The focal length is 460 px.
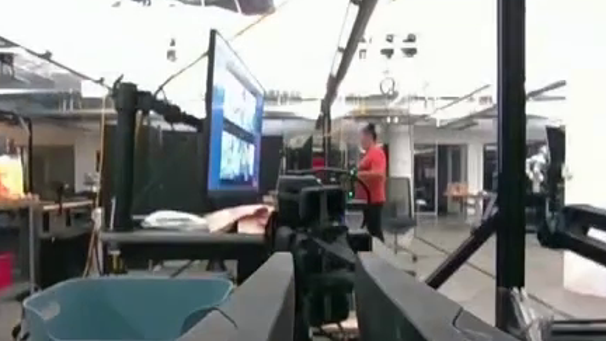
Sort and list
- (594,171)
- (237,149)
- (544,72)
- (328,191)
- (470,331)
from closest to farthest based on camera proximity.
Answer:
1. (470,331)
2. (328,191)
3. (237,149)
4. (594,171)
5. (544,72)

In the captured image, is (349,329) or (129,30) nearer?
(349,329)

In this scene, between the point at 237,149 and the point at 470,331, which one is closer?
the point at 470,331

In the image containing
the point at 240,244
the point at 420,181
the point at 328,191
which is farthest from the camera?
the point at 420,181

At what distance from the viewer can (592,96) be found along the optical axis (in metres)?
4.12

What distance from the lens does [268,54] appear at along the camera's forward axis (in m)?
5.50

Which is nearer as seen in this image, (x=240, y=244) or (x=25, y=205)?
(x=240, y=244)

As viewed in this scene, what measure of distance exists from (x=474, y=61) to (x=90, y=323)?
19.259 ft

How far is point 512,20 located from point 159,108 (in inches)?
35.33

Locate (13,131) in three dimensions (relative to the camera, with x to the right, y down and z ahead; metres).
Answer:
(-3.535, -0.480, 5.376)

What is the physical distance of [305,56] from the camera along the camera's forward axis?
5518 millimetres

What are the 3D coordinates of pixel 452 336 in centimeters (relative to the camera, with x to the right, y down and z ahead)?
(2.2, 2.4, 6.6)

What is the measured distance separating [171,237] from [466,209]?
515.3 cm

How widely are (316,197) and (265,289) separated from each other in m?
0.53

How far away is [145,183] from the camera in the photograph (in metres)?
1.33

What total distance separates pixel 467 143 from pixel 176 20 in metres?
3.81

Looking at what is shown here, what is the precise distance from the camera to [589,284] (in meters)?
4.08

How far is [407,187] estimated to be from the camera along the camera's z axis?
547.1 cm

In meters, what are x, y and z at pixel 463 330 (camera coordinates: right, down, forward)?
(0.024, 0.024, 0.068)

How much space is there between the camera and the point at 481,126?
593.1 centimetres

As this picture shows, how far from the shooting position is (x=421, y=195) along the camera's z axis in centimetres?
574.8

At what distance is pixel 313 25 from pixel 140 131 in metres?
4.18

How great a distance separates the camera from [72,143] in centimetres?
550.5
